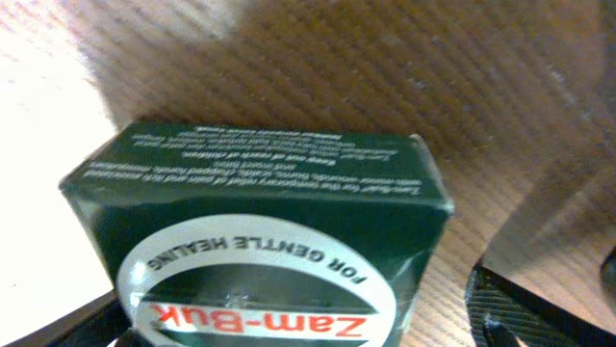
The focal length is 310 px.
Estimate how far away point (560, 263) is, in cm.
9.3
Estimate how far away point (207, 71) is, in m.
0.065
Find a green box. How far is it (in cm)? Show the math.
Location: (264, 230)
Endpoints: (88, 233), (437, 239)
Size in the image = sqrt((437 - 88)^2 + (239 - 233)^2) = 349 px
Real size ≈ 5.8 cm
Depth = focal length * real size / size in the image = 310 * 5.8 / 349 = 5.2 cm
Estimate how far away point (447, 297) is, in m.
0.102
